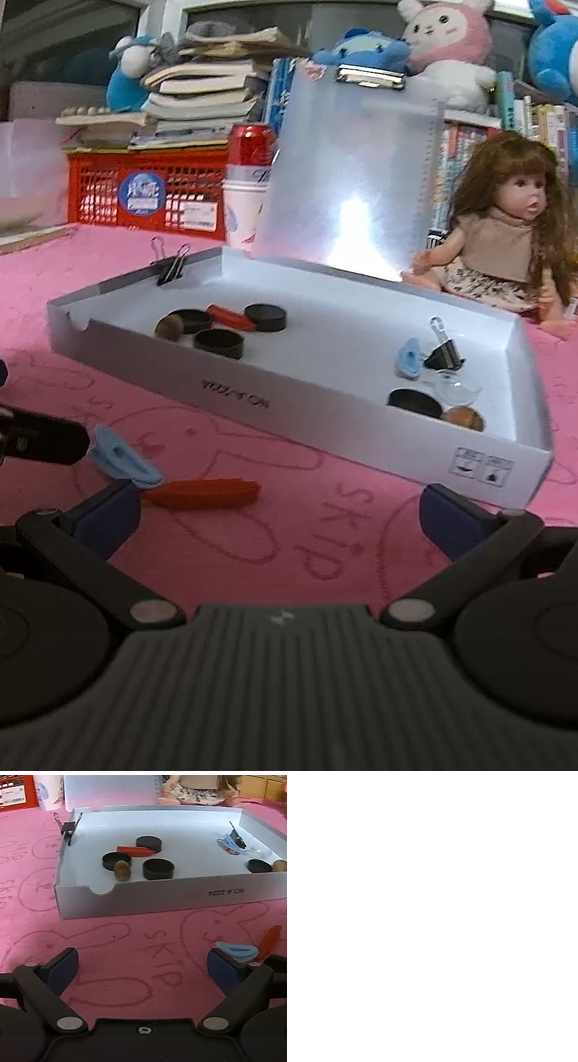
1. Under 10 centimeters from the camera, the point at x=48, y=950? Return a boolean.
False
2. How much distance separates the camera from the white shallow box at x=179, y=895? I need it in centimetres. No need to be exact.
21 centimeters from the camera.
3. Find the real distance, not the image one, between the white shallow box at x=179, y=895 and the blue clip at x=227, y=843. I need it in centimetres. No need to be exact.
Estimated: 16 centimeters.
4. How far from the camera would you say the blue clip at x=227, y=843 is? I need it in centimetres. No need to be exact.
That's 32 centimeters.
5. What is the depth value of the point at x=168, y=923? I need it in centimetres. No need to be exact.
It's about 21 centimeters away.
6. I want the one farther from the camera, the point at x=86, y=902 or the point at x=196, y=976.
Probably the point at x=86, y=902.
